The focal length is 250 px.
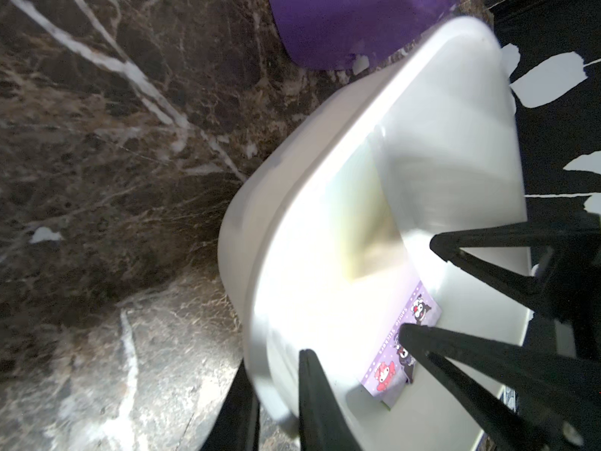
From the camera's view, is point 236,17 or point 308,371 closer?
point 308,371

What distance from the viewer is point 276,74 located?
15.6 cm

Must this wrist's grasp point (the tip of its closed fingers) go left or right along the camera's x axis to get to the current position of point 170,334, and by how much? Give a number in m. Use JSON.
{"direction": "left", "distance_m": 0.052}

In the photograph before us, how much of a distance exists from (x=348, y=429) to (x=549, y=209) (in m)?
0.671

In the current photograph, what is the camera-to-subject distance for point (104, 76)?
0.316 feet

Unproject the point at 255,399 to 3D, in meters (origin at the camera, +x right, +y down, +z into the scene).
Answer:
(-0.013, 0.047, 0.073)

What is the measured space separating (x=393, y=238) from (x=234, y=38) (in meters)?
0.165

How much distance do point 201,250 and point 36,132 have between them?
0.253 feet

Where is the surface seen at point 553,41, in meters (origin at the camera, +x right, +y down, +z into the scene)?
(0.454, -0.312, 0.500)

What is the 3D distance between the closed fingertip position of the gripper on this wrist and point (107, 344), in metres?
0.071

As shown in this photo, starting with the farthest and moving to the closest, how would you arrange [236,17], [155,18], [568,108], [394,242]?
[568,108] → [394,242] → [236,17] → [155,18]

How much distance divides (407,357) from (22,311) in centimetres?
24.5

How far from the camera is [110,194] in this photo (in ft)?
0.325

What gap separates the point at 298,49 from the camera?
6.19 inches

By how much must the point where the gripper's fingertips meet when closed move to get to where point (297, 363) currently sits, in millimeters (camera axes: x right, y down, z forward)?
(8, 30, 59)

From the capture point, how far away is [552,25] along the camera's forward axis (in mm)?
498

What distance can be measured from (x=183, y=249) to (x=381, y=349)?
0.166 meters

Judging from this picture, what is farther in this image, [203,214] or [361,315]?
[361,315]

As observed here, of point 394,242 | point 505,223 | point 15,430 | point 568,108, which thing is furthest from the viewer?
point 568,108

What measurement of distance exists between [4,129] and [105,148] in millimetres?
30

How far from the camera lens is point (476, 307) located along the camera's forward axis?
21.4cm

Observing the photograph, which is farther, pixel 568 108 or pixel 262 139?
pixel 568 108

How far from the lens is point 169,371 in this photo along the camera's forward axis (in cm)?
11.7

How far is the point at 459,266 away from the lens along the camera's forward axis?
180 mm

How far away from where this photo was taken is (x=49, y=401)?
0.088 m

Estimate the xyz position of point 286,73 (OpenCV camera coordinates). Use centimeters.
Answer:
(-1.0, -9.3, 16.2)

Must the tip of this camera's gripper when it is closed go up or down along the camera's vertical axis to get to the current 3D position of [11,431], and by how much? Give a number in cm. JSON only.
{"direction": "down", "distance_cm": 2.1}
